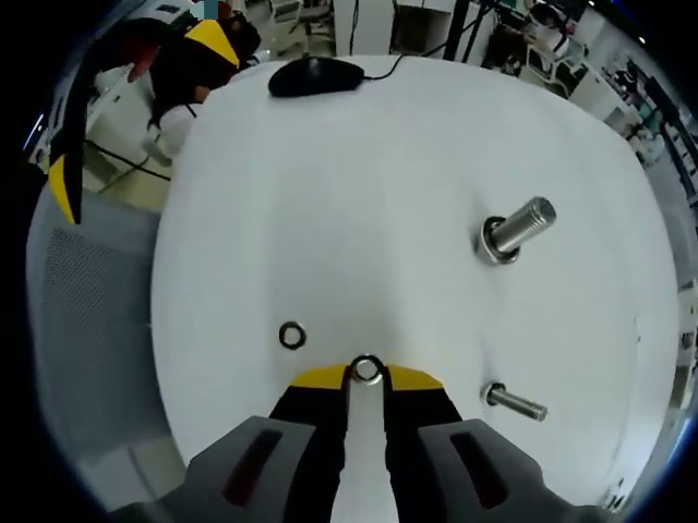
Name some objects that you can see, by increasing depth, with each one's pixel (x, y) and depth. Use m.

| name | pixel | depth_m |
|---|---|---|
| silver metal bolt | [494, 393] | 0.117 |
| silver metal bolt | [501, 240] | 0.129 |
| black computer mouse | [303, 76] | 0.182 |

